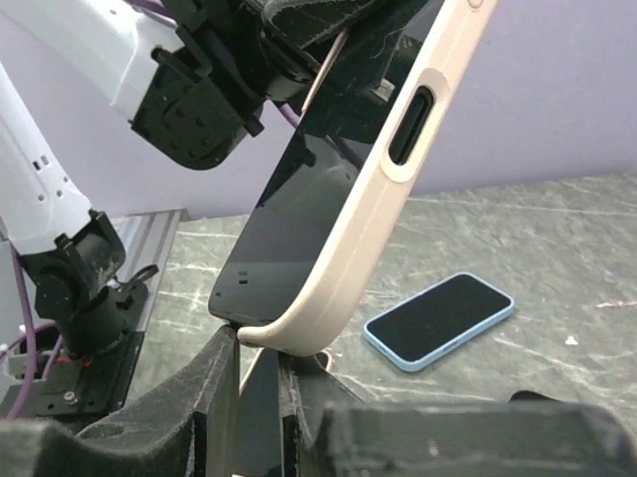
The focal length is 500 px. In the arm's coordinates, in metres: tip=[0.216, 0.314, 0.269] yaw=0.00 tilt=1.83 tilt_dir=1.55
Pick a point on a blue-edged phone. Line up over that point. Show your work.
Blue-edged phone: at (417, 332)
Going straight down, the gripper lands at: (262, 337)
Offset right in the picture ≈ 0.114 m
Offset up in the picture ≈ 0.263 m
Picture right, in the arm's axes = (cos(yaw), sin(yaw)) = (cos(0.00), sin(0.00)) = (1.000, 0.000)
Picture up, in the arm's axes = (-sin(yaw), cos(yaw)) = (0.000, 1.000)
Move = offset right · picture right + offset up · picture up = 0.114 · (1.000, 0.000) + 0.263 · (0.000, 1.000) = (0.114, 0.263) m
Target = tip + move = (0.216, 0.314) + (0.114, 0.263) = (0.330, 0.577) m
Length of the move = √(0.114² + 0.263²) = 0.287 m
Lined up before the move (within 0.02 m)? 0.287 ≥ 0.02, so no
